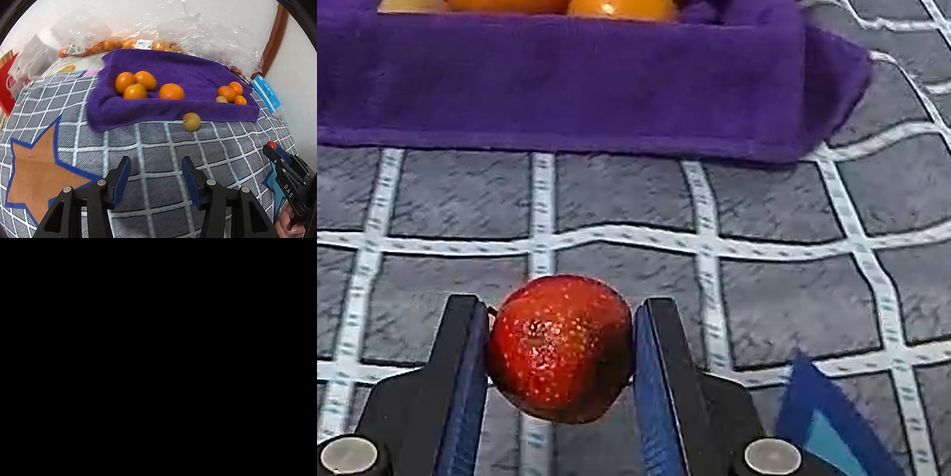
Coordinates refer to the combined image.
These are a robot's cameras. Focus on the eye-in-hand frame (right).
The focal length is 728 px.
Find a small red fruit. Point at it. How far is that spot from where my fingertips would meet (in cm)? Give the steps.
Where the fingertips would meet: at (566, 334), depth ≈ 12.9 cm
Small red fruit: at (560, 349), depth ≈ 10.6 cm
Ahead = object depth − fingertip depth = 10.6 − 12.9 = -2.3 cm
Right of the fingertips ≈ -0.1 cm
Down from the fingertips ≈ -0.4 cm
Straight-line distance = √(ahead² + right² + down²) = √((-2.3)² + (-0.1)² + (-0.4)²) = 2.3 cm
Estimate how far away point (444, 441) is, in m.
0.08
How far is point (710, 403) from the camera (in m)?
0.09
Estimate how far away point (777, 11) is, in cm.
20.5
